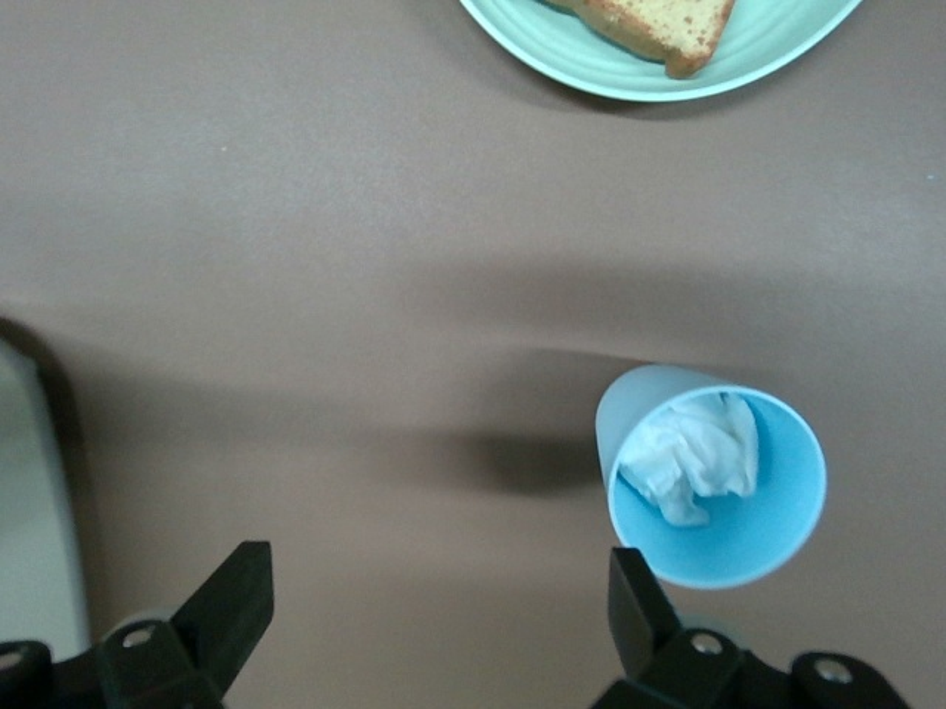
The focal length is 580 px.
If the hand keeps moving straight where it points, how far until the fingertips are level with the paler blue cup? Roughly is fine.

6 cm ahead.

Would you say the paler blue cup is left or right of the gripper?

The paler blue cup? right.

